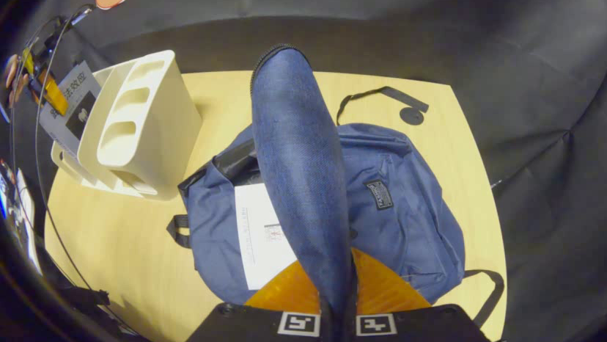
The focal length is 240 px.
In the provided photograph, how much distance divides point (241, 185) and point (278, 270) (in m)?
0.153

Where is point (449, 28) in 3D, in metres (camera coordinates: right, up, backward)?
(0.287, 0.337, -0.348)

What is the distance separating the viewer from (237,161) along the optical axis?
35.5 cm

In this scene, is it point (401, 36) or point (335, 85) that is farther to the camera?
point (335, 85)

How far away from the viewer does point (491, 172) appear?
0.655 meters

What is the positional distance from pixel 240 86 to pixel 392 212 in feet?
1.572

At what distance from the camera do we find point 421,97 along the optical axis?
19.92 inches

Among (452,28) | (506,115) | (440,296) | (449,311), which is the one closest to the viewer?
(449,311)

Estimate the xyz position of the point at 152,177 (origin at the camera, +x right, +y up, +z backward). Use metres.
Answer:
(-0.248, -0.014, -0.337)

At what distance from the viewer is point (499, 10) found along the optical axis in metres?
0.253

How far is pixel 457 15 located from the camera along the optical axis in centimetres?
31.1

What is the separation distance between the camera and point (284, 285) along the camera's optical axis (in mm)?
103

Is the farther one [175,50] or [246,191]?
[175,50]

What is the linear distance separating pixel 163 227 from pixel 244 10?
0.513 m

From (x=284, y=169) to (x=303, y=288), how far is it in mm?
64

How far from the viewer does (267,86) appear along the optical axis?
11.6 cm

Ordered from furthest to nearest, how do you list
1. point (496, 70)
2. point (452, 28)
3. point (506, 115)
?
point (506, 115) > point (496, 70) > point (452, 28)

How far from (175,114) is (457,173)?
0.544 m

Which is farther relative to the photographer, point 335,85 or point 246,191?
point 335,85

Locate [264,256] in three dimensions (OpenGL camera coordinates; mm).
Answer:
(-57, -132, -311)

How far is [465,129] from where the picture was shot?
451 millimetres

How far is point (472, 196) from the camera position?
365 millimetres

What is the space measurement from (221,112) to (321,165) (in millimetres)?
468
